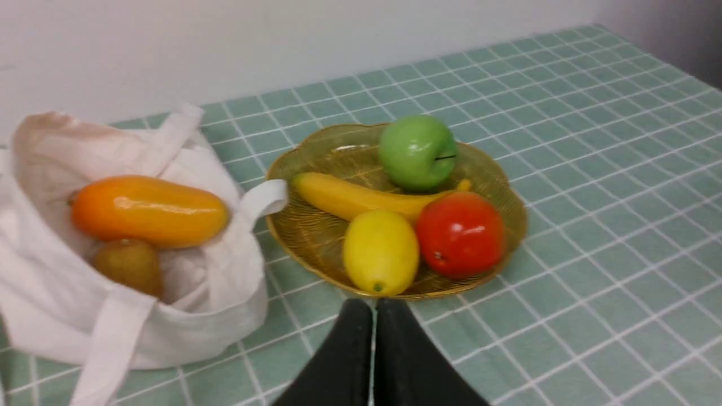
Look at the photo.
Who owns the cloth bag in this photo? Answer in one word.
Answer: Unknown
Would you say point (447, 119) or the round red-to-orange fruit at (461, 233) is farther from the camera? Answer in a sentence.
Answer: It would be point (447, 119).
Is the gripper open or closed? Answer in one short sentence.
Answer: The gripper looks closed, with only a thin gap between its fingers.
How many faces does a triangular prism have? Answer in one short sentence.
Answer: A triangular prism has five faces.
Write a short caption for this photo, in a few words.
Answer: Fruit in a bowl and a cloth bag
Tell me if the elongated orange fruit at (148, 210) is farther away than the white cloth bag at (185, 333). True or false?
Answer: True.
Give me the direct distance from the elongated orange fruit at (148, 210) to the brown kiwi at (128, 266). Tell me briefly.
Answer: Straight line: 0.045 m.
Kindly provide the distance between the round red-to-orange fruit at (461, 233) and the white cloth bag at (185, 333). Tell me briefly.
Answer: Around 0.219 m, point to point.
